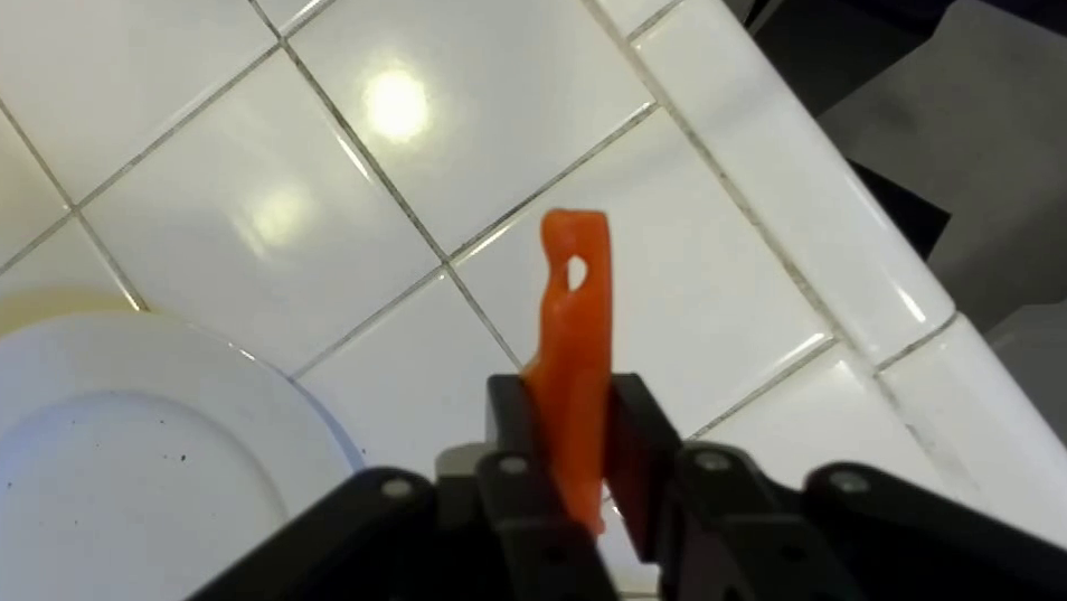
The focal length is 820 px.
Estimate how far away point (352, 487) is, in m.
0.121
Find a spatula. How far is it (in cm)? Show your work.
Pixel: (578, 313)
Opposite edges: (524, 370), (611, 374)
Apparent size = √((611 − 524)² + (374 − 370)²) = 87 px
Actual size ≈ 1.7 cm
Depth = focal length × actual size / apparent size = 820 × 1.7 / 87 = 16.0 cm
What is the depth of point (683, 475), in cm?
12.5
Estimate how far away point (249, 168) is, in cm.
33.5
